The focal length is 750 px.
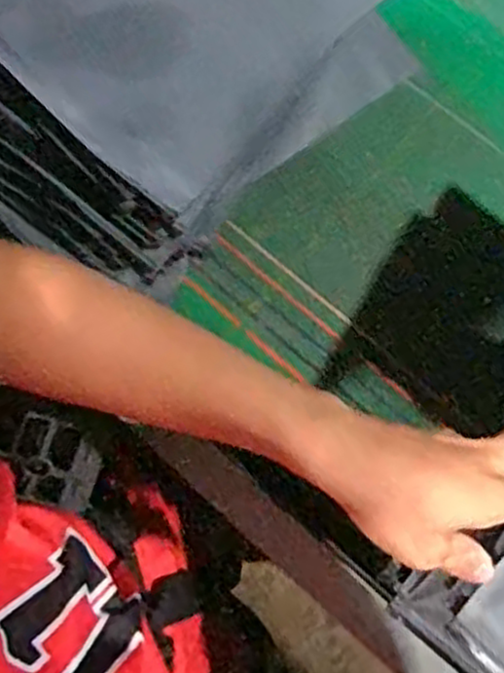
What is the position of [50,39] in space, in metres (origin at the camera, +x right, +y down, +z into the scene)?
(-0.190, -0.278, 0.668)

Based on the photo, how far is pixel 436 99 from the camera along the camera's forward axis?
0.692m

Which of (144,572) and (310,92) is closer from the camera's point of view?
(144,572)

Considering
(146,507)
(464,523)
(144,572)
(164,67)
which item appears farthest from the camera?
(164,67)

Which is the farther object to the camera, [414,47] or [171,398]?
[414,47]

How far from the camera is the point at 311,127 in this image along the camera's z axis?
67.0cm

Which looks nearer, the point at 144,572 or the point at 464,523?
the point at 464,523

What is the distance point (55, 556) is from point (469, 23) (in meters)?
0.590

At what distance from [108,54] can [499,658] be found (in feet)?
1.876

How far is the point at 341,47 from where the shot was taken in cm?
67.7

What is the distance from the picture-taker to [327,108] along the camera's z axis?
0.675m

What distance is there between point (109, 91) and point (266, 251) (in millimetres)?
209

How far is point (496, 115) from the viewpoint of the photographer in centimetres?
69.6

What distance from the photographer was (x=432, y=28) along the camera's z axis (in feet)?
2.260

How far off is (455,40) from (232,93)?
22.4 cm

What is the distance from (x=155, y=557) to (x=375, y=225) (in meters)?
0.322

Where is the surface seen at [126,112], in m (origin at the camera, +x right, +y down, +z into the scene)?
(-0.114, -0.203, 0.654)

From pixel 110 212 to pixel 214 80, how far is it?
17.5 centimetres

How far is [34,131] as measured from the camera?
60.5 centimetres

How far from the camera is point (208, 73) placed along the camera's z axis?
2.236ft

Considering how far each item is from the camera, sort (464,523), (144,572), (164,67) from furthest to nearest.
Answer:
(164,67) → (144,572) → (464,523)

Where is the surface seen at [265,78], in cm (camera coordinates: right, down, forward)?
(1.3, -24.2, 67.6)

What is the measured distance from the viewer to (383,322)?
2.119 feet
